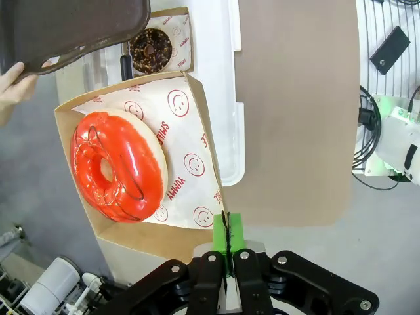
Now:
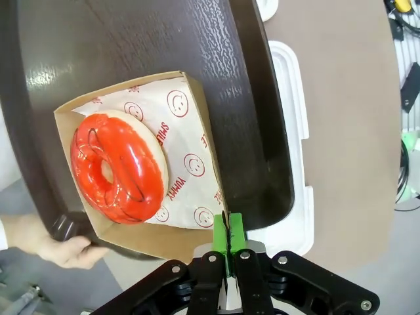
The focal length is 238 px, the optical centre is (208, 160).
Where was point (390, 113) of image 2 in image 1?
[345, 49]
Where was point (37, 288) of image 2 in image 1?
[20, 228]
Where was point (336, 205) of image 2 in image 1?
[276, 136]
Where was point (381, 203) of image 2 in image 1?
[334, 152]
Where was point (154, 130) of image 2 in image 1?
moved
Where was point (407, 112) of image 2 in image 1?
[384, 74]
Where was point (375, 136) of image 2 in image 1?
[325, 69]
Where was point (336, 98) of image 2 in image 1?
[279, 22]
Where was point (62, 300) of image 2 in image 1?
[40, 245]
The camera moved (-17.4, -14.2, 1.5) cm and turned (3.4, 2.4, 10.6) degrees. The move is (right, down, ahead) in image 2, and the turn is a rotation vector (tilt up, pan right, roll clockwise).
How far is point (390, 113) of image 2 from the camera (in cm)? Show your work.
Match in image 1: (345, 49)
Lens distortion: too large to triangulate
Depth by eye ≈ 39.2 cm
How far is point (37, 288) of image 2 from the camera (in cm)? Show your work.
Match in image 1: (20, 228)
Lens distortion: too large to triangulate
Depth by eye ≈ 224.1 cm
